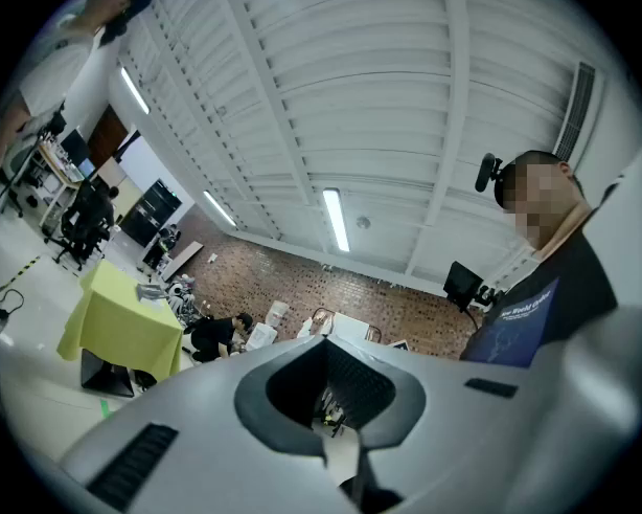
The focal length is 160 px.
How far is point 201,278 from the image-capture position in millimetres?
4004

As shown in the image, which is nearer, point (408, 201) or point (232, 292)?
point (408, 201)

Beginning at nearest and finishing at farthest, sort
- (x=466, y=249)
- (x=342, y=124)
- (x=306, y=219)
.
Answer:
(x=342, y=124), (x=466, y=249), (x=306, y=219)

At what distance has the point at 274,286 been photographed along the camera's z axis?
3330 mm

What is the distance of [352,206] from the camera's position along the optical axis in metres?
2.307

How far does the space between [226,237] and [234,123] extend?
3.800 m

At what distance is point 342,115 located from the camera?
127.8 centimetres

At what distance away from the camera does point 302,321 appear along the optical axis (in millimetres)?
2753

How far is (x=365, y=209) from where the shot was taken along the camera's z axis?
224.3 cm

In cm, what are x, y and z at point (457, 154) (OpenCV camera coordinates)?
(131.1, -99.2, 106.6)

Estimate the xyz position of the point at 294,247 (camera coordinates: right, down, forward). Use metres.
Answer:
(-0.643, -0.227, 3.779)

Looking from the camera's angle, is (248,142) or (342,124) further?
(248,142)

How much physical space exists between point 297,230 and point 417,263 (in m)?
2.645

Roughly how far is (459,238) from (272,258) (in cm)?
374.0

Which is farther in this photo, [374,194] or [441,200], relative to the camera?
[374,194]

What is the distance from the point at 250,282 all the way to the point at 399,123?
3887 mm

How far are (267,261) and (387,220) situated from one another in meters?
2.859

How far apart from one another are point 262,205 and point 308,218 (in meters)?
1.194

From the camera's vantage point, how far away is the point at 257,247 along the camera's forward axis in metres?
4.124

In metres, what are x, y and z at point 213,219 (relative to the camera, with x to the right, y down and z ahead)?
(-3.328, -1.164, 4.316)

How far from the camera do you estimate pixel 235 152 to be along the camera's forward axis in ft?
7.333

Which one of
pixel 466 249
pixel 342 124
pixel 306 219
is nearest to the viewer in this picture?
pixel 342 124

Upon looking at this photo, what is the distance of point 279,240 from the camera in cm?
415.4
